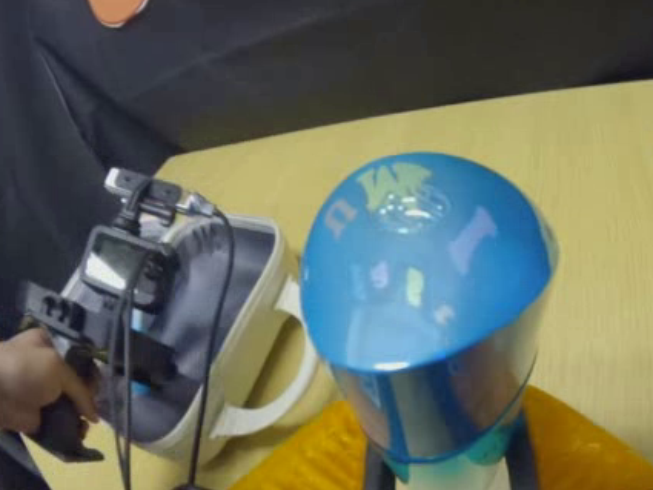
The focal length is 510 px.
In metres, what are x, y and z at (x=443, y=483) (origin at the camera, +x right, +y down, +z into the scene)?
(0.025, 0.065, 0.106)

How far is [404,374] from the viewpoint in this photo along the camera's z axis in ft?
0.21

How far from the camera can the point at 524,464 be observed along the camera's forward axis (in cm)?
9.6

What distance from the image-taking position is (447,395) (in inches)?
2.74

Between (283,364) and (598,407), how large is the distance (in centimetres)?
28.5

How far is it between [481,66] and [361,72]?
0.608 feet

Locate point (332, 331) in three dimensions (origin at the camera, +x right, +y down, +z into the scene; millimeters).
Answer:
(1, 14, 71)

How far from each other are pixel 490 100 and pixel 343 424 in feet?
2.17

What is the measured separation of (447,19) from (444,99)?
14.9 centimetres

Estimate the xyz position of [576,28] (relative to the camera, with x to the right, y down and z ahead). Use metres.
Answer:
(0.313, -0.322, 0.541)

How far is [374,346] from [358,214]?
0.075ft

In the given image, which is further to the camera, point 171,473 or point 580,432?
point 171,473

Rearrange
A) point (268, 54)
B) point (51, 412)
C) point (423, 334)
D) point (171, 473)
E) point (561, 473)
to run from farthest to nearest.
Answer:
point (268, 54) → point (171, 473) → point (51, 412) → point (561, 473) → point (423, 334)

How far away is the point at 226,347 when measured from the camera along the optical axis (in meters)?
0.41

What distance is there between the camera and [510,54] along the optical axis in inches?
24.05

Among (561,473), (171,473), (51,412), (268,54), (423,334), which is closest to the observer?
(423,334)

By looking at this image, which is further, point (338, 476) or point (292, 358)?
point (292, 358)

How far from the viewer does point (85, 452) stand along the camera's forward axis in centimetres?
32.3

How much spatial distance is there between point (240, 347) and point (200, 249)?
17.3 centimetres

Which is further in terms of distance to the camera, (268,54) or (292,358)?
(268,54)

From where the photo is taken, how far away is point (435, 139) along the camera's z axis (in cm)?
65.9

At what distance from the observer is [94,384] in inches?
13.24

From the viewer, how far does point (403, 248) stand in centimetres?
6.9
